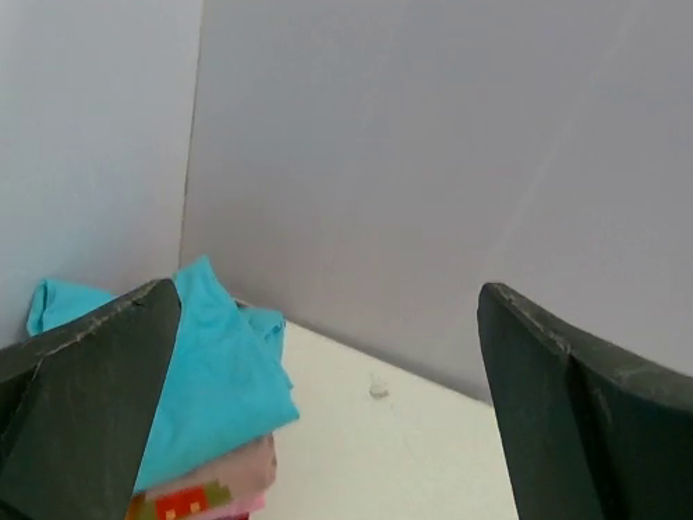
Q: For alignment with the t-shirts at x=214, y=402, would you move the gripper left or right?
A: left
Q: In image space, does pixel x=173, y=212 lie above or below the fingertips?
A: above
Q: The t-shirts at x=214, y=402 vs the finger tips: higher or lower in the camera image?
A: lower
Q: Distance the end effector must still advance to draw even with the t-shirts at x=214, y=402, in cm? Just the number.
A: 9.3
